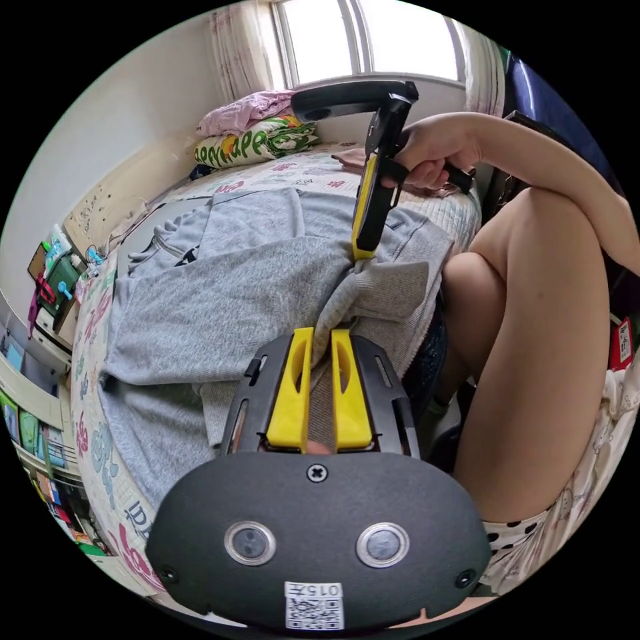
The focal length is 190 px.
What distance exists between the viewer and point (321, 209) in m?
0.386

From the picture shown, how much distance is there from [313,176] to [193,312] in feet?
2.281

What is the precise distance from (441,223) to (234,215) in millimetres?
551

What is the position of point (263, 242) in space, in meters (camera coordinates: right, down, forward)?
(-0.117, -0.167, 0.339)

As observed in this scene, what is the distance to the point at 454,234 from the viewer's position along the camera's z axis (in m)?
0.374

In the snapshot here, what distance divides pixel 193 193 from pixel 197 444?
1.516 m

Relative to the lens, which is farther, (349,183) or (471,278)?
(349,183)

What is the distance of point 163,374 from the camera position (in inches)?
7.30

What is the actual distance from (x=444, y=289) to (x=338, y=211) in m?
0.272

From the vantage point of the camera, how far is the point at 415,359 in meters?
0.235

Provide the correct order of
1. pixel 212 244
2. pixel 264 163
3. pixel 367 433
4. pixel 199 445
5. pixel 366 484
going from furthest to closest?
pixel 264 163 > pixel 212 244 > pixel 199 445 > pixel 367 433 > pixel 366 484

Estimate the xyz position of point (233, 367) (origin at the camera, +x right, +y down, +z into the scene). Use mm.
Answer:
(-97, 44, 186)

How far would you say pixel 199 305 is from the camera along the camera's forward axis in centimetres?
27.6

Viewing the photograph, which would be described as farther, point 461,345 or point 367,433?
point 461,345

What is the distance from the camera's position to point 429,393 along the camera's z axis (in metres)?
0.218

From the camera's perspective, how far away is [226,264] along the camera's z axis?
11.88 inches

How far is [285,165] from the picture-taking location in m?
0.837

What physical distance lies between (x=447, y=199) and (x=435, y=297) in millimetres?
445

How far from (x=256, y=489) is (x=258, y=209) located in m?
0.553

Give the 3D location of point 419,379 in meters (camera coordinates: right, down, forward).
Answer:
(0.128, 0.070, 0.222)

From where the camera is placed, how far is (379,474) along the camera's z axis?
0.145 ft

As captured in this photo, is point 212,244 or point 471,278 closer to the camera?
point 471,278

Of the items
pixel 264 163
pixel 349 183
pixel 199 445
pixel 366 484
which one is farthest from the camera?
pixel 264 163
